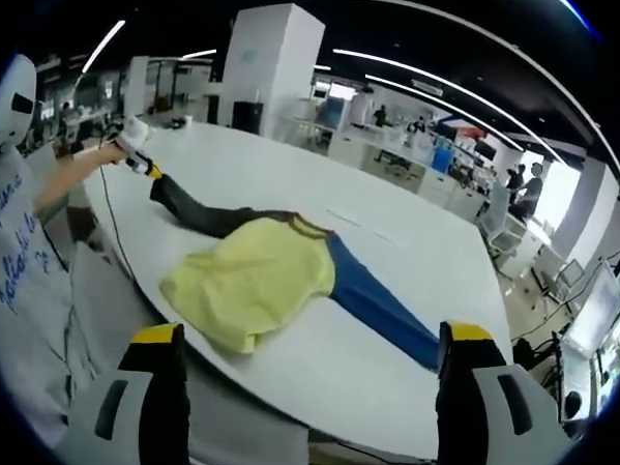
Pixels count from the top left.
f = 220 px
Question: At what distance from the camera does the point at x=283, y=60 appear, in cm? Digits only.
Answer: 225

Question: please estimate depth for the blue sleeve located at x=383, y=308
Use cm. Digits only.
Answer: 43

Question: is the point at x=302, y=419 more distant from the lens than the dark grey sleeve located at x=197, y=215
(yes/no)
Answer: No.

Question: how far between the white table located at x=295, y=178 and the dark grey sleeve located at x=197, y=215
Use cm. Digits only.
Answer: 48

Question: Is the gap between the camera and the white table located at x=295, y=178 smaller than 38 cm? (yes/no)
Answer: No.

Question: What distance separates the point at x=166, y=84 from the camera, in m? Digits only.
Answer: 4.33

